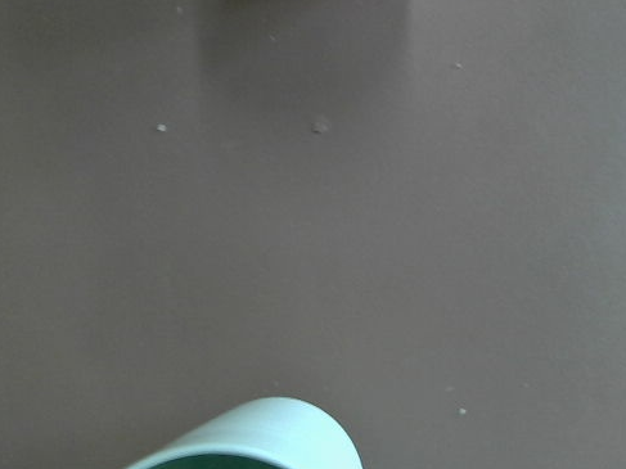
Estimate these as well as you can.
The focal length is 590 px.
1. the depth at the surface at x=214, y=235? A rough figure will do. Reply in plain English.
The surface at x=214, y=235 has a depth from the camera of 22 cm.
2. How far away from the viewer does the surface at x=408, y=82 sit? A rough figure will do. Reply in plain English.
The depth of the surface at x=408, y=82 is 22 cm.
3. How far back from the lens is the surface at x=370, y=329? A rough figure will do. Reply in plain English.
The distance from the camera to the surface at x=370, y=329 is 22 cm.
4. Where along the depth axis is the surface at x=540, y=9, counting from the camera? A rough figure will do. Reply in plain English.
From the viewpoint of this photo, the surface at x=540, y=9 is 22 cm away.
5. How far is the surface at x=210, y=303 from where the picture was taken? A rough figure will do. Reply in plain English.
The camera depth at the surface at x=210, y=303 is 22 cm.
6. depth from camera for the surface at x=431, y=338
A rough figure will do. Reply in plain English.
The depth of the surface at x=431, y=338 is 22 cm.
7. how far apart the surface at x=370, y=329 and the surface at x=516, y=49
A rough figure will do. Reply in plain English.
From the surface at x=370, y=329 to the surface at x=516, y=49 it is 12 cm.
